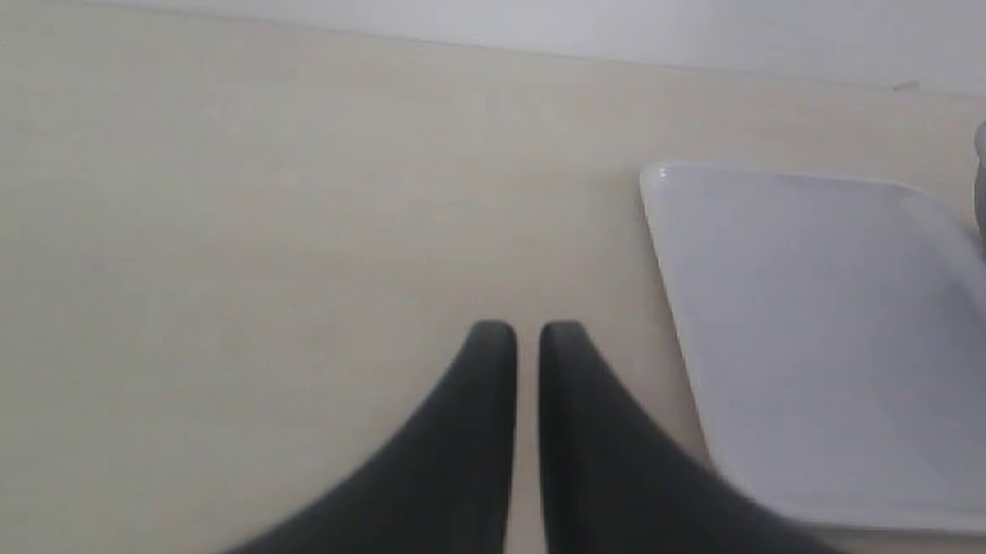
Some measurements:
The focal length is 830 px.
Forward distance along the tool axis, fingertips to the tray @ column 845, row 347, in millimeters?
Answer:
254 mm more.
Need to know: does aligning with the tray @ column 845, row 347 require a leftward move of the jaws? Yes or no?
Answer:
no
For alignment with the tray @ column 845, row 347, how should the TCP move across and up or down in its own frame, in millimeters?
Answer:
The gripper should go 148 mm to the right and 143 mm down.
